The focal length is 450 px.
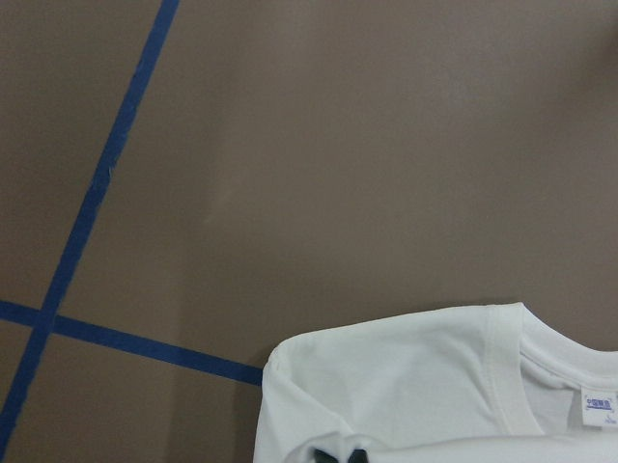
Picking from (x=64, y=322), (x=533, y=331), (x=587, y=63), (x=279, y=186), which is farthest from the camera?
(x=587, y=63)

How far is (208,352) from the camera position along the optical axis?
0.27 meters

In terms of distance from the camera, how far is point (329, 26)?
0.31 metres

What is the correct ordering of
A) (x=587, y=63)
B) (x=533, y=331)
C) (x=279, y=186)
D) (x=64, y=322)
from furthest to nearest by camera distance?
(x=587, y=63) → (x=533, y=331) → (x=279, y=186) → (x=64, y=322)

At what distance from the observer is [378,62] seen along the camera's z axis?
31.6 cm

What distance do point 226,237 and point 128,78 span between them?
11.5 cm

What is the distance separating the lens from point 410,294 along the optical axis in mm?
299

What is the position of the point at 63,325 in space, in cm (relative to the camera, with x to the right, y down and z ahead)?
(-13.8, 5.1, 25.1)

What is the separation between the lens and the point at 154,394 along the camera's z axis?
10.15 inches

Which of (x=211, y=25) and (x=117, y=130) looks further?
(x=211, y=25)

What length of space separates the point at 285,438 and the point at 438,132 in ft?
0.74

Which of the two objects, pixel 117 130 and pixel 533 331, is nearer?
pixel 117 130

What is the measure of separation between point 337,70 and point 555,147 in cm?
17.6

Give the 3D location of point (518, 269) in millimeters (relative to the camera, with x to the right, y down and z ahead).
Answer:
(148, 25, 320)

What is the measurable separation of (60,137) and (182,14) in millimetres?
110

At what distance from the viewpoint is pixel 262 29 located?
0.986ft

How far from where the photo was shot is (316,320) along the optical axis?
28.3 centimetres

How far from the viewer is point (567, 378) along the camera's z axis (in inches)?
12.20

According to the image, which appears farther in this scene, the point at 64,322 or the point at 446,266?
the point at 446,266

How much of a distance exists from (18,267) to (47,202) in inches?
1.56

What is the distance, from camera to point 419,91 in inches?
12.63

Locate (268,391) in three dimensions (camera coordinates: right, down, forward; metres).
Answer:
(-0.024, 0.092, 0.262)

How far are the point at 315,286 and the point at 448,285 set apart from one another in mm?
93
